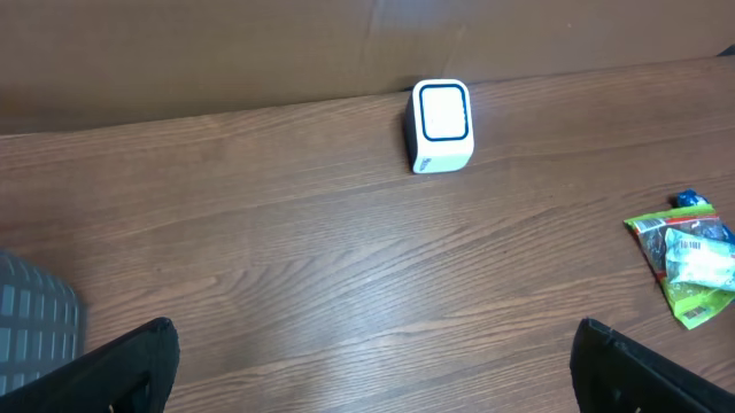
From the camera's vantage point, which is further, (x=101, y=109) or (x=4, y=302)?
(x=101, y=109)

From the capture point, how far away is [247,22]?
0.46 meters

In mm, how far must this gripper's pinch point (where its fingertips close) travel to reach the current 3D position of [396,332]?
438

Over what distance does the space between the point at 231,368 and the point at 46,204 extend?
1.103 ft

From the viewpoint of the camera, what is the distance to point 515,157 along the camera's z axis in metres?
0.64

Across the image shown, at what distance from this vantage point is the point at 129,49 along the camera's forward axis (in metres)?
0.46

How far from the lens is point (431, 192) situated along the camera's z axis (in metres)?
0.59

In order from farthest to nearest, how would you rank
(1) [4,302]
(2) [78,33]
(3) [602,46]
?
1. (3) [602,46]
2. (2) [78,33]
3. (1) [4,302]

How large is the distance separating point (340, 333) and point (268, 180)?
245 mm

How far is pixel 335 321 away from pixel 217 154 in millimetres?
304

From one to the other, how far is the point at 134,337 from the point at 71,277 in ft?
1.69

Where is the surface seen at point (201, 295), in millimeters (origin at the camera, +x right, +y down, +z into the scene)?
(-223, 116, 488)

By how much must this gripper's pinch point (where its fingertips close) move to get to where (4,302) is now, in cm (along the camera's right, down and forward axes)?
(-30.5, 4.5, 21.3)

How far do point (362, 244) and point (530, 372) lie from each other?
0.29 m

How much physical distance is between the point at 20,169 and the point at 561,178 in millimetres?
823

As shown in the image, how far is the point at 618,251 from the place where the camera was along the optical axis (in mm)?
606

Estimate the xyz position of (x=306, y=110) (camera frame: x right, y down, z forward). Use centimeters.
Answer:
(-10.6, -15.8, 61.0)

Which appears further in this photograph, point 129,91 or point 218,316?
point 129,91

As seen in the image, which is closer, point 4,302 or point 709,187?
point 4,302

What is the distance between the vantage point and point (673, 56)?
77.1cm

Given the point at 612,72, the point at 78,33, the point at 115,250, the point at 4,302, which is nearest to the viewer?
the point at 4,302

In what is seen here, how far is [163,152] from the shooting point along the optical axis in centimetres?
54.9

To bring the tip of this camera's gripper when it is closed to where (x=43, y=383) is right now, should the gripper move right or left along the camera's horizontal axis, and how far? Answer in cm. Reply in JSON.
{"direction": "left", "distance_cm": 5.6}

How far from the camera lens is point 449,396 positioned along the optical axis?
491 millimetres

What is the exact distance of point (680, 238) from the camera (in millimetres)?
568

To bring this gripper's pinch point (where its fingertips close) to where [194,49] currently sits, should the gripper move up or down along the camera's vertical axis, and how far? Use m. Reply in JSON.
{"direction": "up", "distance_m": 0.237}

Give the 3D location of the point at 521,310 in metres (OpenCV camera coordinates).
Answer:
(0.222, 0.152, 0.547)
